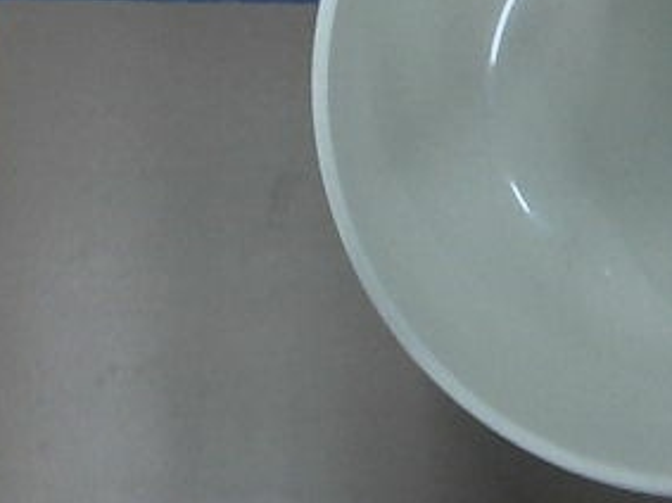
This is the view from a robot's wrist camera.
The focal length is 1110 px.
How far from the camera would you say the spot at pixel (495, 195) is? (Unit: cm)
27.3 cm
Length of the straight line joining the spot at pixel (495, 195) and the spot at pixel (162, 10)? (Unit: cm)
9.5 cm
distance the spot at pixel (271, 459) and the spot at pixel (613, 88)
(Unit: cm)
12.7 cm
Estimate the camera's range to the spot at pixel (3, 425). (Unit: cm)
30.0 cm
